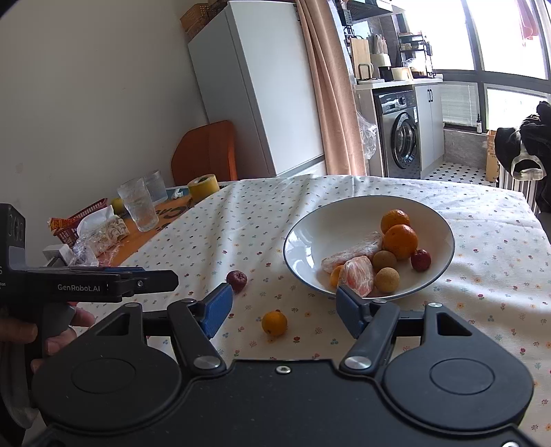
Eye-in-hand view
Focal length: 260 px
Give me the width of the small orange fruit, please.
[A] 0.006 metres
[B] 0.027 metres
[C] 0.013 metres
Answer: B
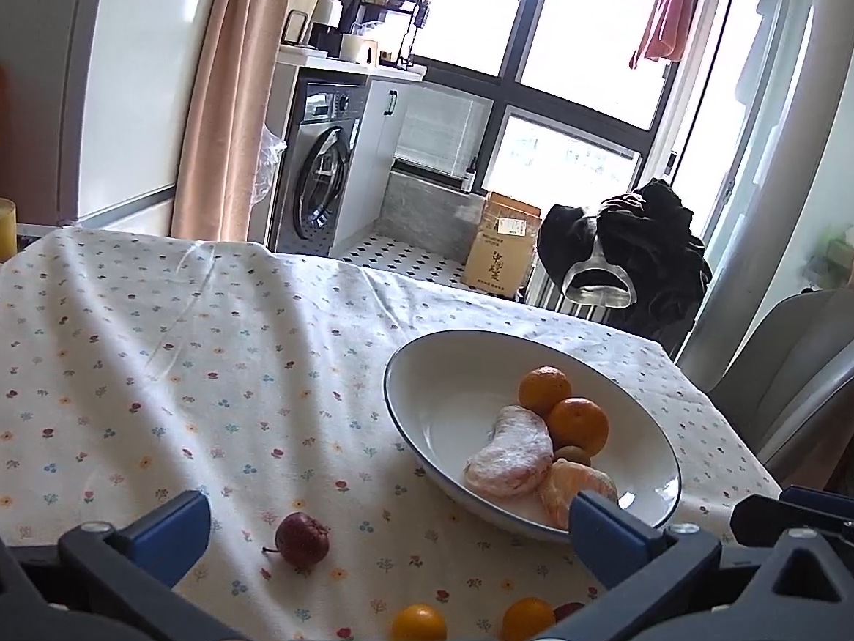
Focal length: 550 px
Give me the width of the dark red fruit, please.
[A] 0.086 metres
[B] 0.026 metres
[C] 0.156 metres
[D] 0.048 metres
Answer: B
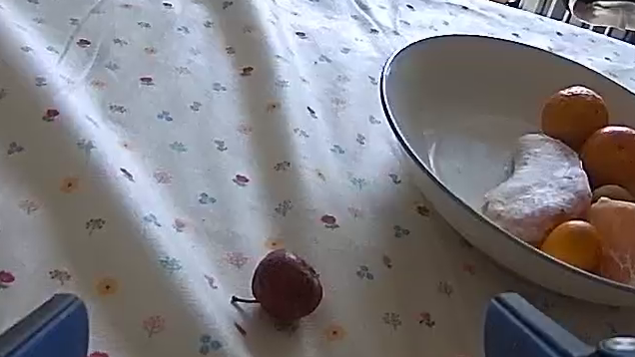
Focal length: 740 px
Give me the width of the small dark red fruit, please.
[A] 0.027 metres
[B] 0.013 metres
Answer: A
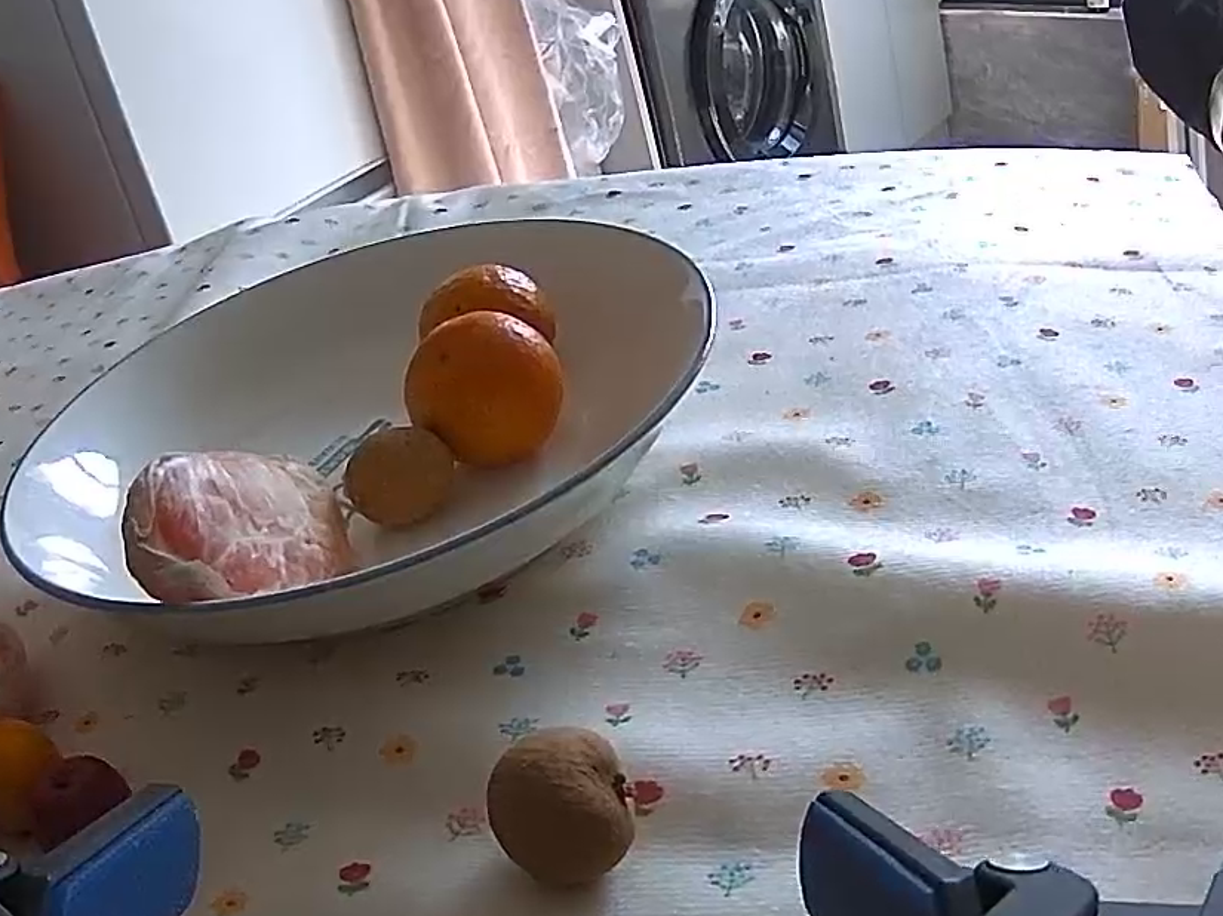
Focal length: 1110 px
Give me the width of the brown longan, please.
[A] 0.025 metres
[B] 0.037 metres
Answer: A
